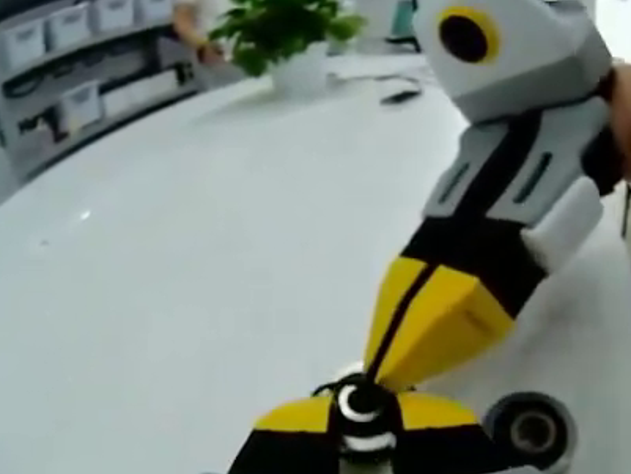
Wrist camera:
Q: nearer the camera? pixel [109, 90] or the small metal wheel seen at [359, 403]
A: the small metal wheel seen at [359, 403]
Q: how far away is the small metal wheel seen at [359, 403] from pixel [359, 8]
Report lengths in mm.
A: 4977 mm
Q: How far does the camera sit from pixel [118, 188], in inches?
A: 17.2 in
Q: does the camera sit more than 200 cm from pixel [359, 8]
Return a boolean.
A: true
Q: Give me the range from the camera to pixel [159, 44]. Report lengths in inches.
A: 86.7 in
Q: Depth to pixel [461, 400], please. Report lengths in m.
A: 0.128 m
